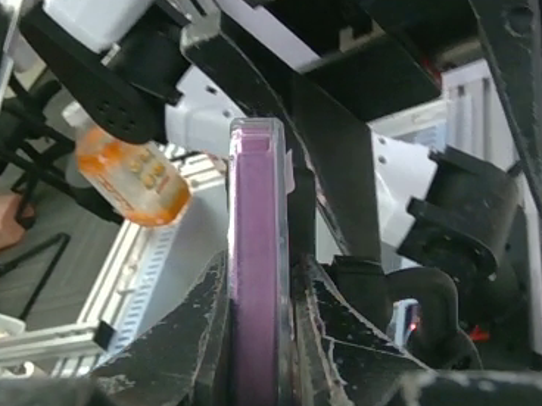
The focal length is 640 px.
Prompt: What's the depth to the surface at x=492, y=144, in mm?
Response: 659 millimetres

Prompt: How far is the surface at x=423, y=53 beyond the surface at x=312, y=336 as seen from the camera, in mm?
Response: 160 millimetres

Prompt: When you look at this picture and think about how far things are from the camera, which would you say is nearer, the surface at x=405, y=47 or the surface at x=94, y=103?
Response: The surface at x=405, y=47

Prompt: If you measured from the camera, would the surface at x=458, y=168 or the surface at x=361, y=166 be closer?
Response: The surface at x=361, y=166

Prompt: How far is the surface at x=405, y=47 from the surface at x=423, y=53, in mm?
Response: 14 millimetres

